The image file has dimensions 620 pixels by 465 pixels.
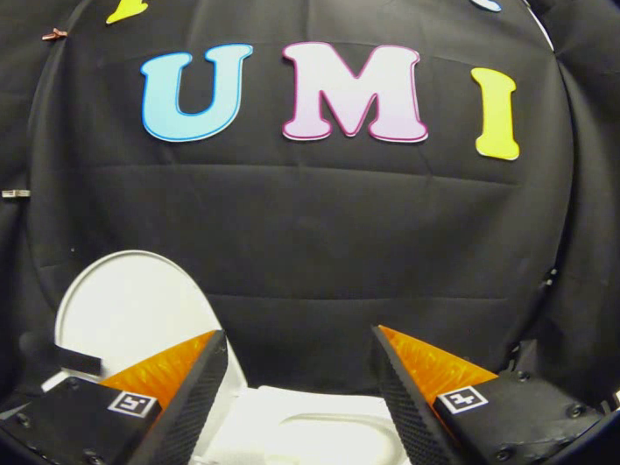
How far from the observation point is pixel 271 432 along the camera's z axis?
42.5cm

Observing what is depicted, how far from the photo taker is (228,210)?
2.311 feet

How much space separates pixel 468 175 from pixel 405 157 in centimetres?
19.0

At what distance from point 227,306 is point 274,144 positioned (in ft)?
1.701

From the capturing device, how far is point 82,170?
67.4 cm

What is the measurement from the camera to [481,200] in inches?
26.85

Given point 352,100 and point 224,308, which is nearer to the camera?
point 352,100

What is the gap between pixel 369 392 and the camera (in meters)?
0.827

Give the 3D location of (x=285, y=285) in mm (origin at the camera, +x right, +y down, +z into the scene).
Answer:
(-63, 162, 744)

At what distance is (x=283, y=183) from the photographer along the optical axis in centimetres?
68.9

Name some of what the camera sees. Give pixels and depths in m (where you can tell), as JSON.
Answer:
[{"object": "white toilet seat", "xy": [257, 412], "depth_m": 0.475}, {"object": "white toilet lid", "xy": [127, 310]}]

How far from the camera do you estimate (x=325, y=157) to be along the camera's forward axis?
0.673 meters

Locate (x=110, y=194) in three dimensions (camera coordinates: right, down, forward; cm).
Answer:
(-58.1, -12.0, 68.8)

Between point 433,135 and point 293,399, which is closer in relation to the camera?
point 293,399

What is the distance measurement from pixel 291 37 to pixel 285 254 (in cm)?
67.5

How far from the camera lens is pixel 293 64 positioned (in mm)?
618

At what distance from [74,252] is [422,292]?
3.656 ft
